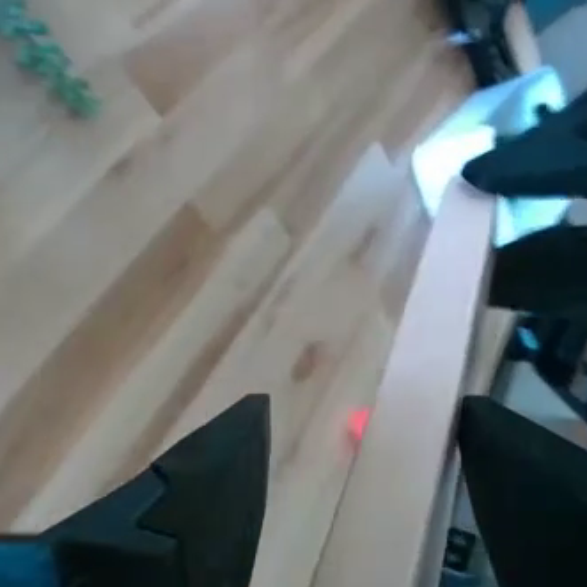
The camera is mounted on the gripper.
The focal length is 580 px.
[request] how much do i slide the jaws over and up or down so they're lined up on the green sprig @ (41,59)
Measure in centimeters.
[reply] 14.9 cm to the left, 8.2 cm up.
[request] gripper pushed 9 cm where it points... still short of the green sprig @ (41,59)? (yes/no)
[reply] Yes.
